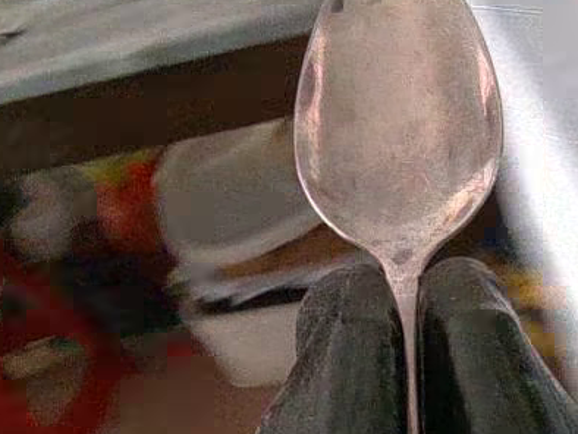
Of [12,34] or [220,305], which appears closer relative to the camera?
[12,34]

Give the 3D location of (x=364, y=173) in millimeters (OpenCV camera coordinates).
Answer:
(14, -8, 114)

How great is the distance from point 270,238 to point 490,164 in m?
0.84

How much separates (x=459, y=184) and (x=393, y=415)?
5.9 centimetres

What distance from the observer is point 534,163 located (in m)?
0.20

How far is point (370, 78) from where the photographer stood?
0.385 ft

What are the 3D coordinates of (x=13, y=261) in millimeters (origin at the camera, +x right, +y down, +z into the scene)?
(-437, 73, 997)

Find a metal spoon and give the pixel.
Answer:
[401, 103]

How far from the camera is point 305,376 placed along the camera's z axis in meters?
0.07

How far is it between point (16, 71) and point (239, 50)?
0.621 feet

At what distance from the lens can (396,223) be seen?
0.358 ft

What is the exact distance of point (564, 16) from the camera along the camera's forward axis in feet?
0.99

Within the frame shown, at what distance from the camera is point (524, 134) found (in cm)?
21.9

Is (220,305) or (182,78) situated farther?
(220,305)

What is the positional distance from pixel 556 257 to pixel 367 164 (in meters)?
0.09

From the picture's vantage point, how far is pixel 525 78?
0.26 metres

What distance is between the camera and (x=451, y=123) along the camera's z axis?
0.369 ft
